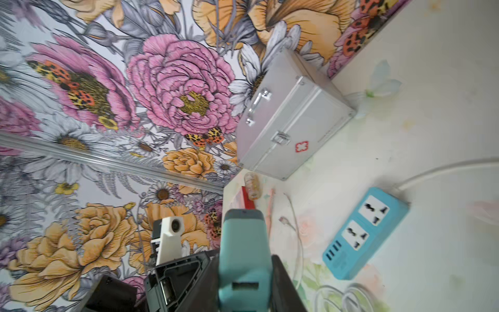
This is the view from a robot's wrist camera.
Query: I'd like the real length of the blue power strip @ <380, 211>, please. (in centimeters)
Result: Roughly 16 centimeters at its longest.
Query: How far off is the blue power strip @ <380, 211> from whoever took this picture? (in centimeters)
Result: Estimated at 27 centimeters.
